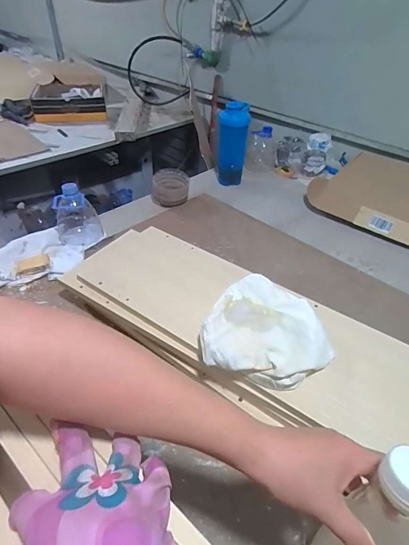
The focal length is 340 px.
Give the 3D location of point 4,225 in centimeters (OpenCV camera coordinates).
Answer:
(-96.1, -22.7, 162.0)

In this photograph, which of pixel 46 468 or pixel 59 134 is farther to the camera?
pixel 59 134

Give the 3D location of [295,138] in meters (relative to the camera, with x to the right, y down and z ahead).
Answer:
(0.346, -0.511, 1.285)

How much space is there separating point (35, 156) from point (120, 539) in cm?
133.9

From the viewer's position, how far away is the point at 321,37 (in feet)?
3.766

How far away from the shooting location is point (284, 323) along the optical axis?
1.559 ft

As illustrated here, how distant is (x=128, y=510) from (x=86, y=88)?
1.751 m

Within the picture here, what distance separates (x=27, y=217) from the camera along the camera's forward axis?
5.463ft

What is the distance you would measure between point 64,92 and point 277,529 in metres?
1.710

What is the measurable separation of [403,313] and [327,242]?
0.250m

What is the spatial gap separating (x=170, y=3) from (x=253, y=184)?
1019 millimetres

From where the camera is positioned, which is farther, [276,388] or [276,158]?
[276,158]

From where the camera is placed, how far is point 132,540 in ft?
0.647

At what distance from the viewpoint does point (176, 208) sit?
3.101ft

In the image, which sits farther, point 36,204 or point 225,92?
point 36,204

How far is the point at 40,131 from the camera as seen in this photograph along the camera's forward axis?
150.0cm

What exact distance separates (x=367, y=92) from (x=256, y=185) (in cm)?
56.5

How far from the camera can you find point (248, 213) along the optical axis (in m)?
0.953

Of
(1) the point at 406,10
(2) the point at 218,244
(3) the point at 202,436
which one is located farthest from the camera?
(1) the point at 406,10

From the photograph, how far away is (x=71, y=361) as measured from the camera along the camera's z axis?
0.225m

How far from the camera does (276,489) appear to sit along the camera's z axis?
0.838ft

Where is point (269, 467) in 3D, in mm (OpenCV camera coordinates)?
(49, 147, 255)

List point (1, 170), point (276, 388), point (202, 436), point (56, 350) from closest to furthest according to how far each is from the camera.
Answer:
point (56, 350), point (202, 436), point (276, 388), point (1, 170)
